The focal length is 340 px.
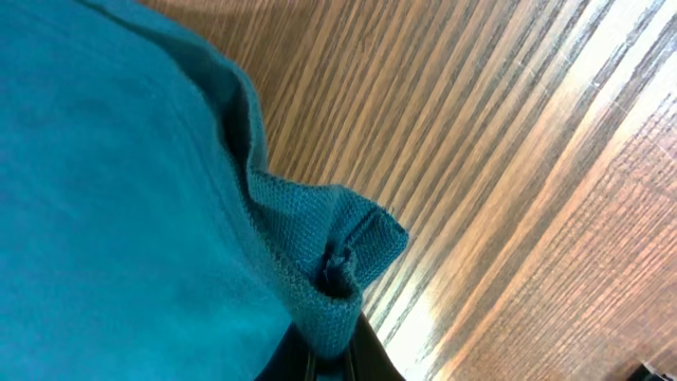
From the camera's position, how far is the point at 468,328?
0.636 feet

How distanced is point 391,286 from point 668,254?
0.134m

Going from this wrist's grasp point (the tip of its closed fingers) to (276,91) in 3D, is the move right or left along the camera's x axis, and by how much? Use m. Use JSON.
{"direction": "left", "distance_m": 0.029}

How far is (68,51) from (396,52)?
16.7 centimetres

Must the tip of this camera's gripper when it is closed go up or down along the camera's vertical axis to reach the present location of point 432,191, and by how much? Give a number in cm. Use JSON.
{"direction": "up", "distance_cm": 3.4}

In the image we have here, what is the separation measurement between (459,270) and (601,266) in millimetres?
69

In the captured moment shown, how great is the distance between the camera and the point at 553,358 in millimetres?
191

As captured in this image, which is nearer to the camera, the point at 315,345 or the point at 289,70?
the point at 315,345

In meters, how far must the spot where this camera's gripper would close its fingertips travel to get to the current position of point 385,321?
0.118

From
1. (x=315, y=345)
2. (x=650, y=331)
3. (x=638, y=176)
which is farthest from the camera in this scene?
(x=650, y=331)

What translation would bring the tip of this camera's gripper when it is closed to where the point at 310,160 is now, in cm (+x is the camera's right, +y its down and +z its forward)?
(-1.3, -5.0, 8.4)

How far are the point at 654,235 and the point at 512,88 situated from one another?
0.328 feet

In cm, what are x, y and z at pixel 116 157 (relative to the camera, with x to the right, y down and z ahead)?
(-12.1, -1.8, 18.8)

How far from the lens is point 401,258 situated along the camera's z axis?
18.7cm

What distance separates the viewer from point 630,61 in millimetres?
144

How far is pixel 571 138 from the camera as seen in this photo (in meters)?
0.156

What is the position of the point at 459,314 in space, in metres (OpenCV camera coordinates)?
(0.070, 0.070, 0.192)

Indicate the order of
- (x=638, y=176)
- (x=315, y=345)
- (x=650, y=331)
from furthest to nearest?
1. (x=650, y=331)
2. (x=638, y=176)
3. (x=315, y=345)

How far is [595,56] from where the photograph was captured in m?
0.145

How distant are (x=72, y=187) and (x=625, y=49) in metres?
0.287

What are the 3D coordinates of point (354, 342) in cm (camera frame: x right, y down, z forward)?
(0.4, 3.0, 6.7)

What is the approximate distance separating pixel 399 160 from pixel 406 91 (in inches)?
1.30

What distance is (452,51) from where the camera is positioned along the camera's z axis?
15.3cm

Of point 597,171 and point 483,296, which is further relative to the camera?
point 483,296

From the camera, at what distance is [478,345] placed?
0.196m

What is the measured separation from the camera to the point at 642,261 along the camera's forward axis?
168 mm
